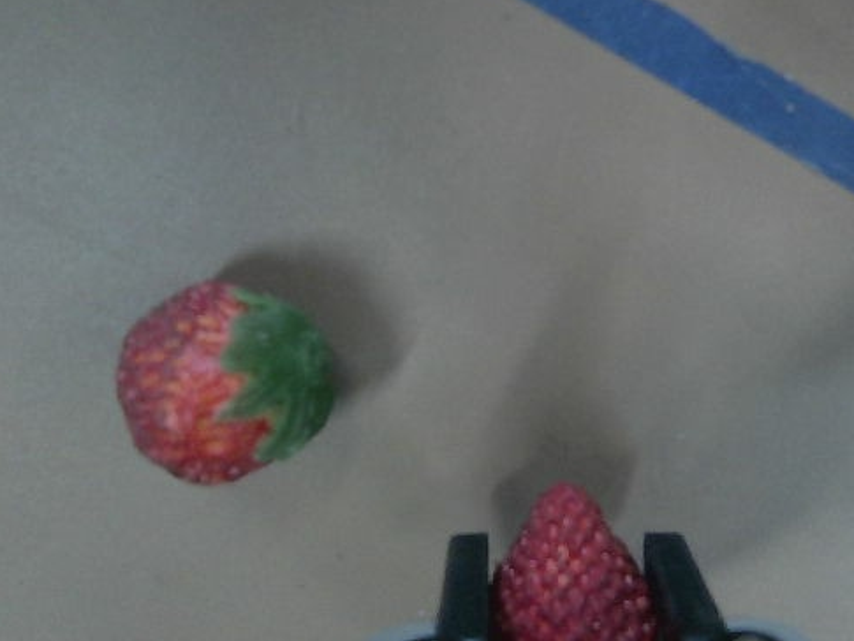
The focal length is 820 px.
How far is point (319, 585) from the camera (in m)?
0.17
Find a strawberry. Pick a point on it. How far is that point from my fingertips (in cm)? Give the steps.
Where the fingertips would meet: at (566, 585), depth ≈ 16.0 cm
Strawberry: at (226, 390), depth ≈ 12.1 cm
Forward = object depth - fingertip depth = 12.1 - 16.0 = -3.9 cm
Right of the fingertips ≈ -5.3 cm
Down from the fingertips ≈ -4.3 cm
Total distance = √(forward² + right² + down²) = √((-3.9)² + (-5.3)² + (-4.3)²) = 7.9 cm
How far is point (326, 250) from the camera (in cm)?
14.1
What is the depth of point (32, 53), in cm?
12.9
